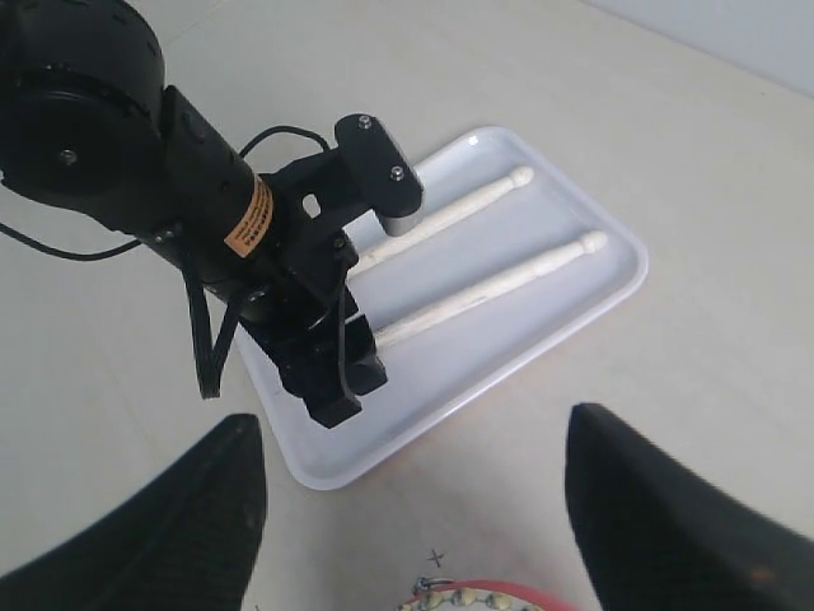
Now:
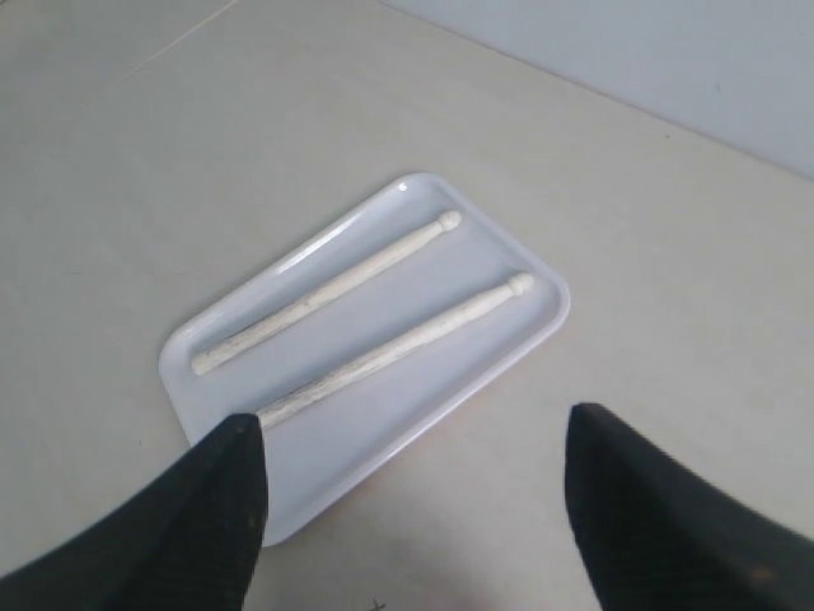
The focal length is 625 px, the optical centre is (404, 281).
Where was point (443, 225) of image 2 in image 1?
[514, 181]
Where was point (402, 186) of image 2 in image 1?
[473, 140]
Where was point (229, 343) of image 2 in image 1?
hidden
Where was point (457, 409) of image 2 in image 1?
[521, 367]
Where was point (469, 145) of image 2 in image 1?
[546, 98]
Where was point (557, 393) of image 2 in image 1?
[629, 357]
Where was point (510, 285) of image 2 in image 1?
[582, 243]
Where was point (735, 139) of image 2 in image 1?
out of view
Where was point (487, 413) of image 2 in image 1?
[553, 373]
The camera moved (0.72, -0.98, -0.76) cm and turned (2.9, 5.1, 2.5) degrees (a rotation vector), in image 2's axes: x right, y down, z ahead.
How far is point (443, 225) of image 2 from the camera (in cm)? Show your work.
Same point in image 1: (514, 181)
Lens distortion: small
Corrected for the turn = (514, 181) rotated by (-2.9, -5.1, -2.5) degrees = (453, 211)
Disparity in y = 211 - 225 = -14 px
Pixels from centre = 211 - 281 = -70 px
Depth = (focal length * move down - pixels from centre * move ahead) / disparity = (625 * (-0.98) - (-70) * (-0.76)) / (-14) = (-612.5 - 53.2) / (-14) = -665.7 / (-14) = 47.6 cm
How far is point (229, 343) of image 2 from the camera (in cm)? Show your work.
Same point in image 1: hidden, so can't triangulate
Depth by eye ≈ 45.8 cm
